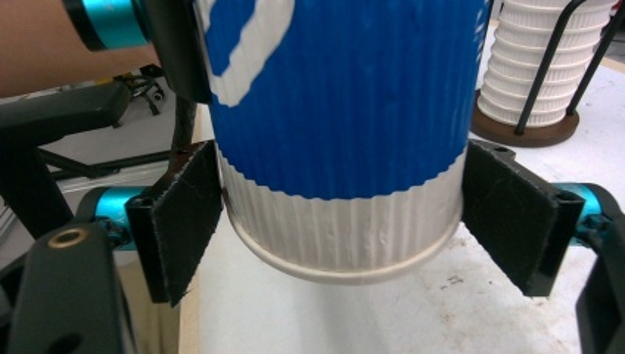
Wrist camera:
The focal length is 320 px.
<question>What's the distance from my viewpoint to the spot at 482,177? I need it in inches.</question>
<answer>roughly 3.7 inches</answer>
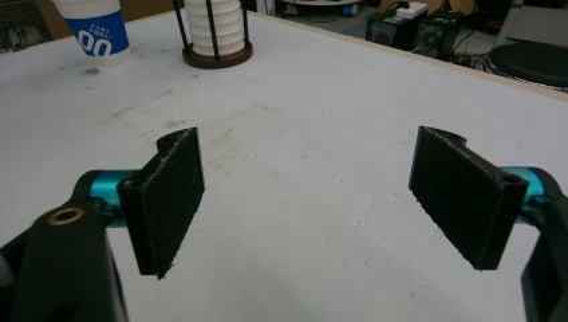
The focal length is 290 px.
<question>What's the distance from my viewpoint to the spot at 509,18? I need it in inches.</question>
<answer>roughly 54.6 inches</answer>
